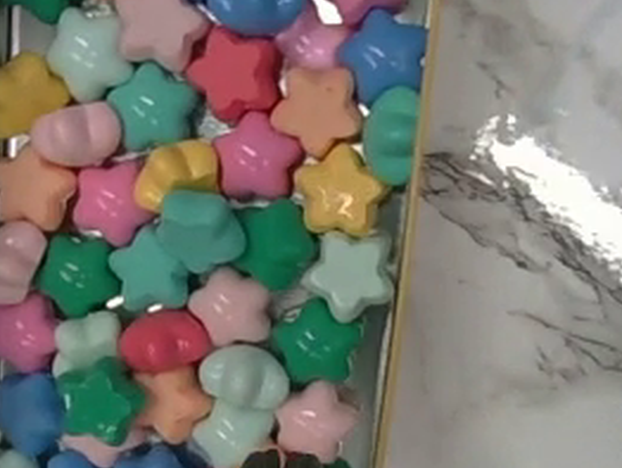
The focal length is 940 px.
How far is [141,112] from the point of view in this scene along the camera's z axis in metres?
0.248

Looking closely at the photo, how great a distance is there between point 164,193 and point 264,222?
2.6 cm

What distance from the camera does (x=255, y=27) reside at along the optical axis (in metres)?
0.240

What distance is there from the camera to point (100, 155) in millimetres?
249

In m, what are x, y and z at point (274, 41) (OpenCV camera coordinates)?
(-0.009, -0.049, 0.247)

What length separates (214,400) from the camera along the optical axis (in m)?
0.254

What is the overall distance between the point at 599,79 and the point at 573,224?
38mm

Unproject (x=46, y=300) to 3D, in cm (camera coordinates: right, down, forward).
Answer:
(-7.4, 1.9, 26.1)

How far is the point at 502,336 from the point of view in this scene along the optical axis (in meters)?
0.260

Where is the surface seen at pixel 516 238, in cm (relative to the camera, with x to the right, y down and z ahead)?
(5.6, 0.2, 25.7)

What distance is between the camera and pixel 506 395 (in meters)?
0.261

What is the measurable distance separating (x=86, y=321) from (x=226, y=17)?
0.289 feet

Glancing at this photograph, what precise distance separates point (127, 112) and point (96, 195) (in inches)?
0.92

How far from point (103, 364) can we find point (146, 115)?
6.6 centimetres

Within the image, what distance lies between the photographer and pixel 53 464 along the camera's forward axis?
0.258 meters

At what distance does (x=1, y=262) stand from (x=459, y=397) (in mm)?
131

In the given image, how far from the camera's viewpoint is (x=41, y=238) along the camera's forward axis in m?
0.254

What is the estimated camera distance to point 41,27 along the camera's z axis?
0.858 feet
